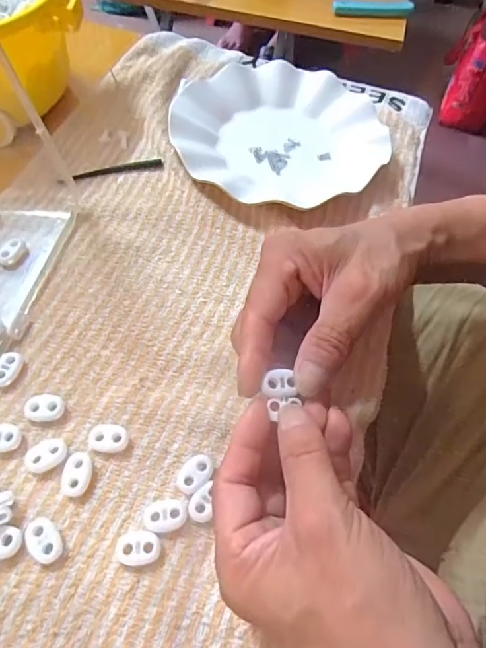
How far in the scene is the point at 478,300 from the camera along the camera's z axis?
1.327 feet

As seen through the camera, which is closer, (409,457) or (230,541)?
(230,541)

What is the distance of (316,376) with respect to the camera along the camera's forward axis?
260 mm

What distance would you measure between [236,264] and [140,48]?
295 millimetres

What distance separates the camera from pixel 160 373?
318 mm

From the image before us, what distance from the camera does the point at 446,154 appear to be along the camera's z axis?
1.28m

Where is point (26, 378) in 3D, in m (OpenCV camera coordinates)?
(-0.135, 0.032, 0.311)

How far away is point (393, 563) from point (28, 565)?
0.18 m

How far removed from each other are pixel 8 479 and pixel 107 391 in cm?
7.0

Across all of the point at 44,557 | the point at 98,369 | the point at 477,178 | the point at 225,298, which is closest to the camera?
the point at 44,557

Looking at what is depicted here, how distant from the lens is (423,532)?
367mm

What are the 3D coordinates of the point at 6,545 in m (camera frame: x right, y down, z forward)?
(-0.120, 0.111, 0.262)

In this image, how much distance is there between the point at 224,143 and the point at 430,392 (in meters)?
0.27

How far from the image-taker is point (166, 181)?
39.9 cm

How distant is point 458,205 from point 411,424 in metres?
0.18

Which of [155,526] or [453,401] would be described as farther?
[453,401]

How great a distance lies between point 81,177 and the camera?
39.5 centimetres

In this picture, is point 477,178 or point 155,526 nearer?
point 155,526

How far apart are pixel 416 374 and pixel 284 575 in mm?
239

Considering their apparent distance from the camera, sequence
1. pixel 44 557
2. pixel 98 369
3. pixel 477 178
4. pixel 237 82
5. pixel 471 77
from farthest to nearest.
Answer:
1. pixel 477 178
2. pixel 471 77
3. pixel 237 82
4. pixel 98 369
5. pixel 44 557

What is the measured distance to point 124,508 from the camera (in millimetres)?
280

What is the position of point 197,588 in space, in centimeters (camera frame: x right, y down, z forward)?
(-2.3, 13.0, 26.2)

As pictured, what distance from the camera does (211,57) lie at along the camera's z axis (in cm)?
49.4
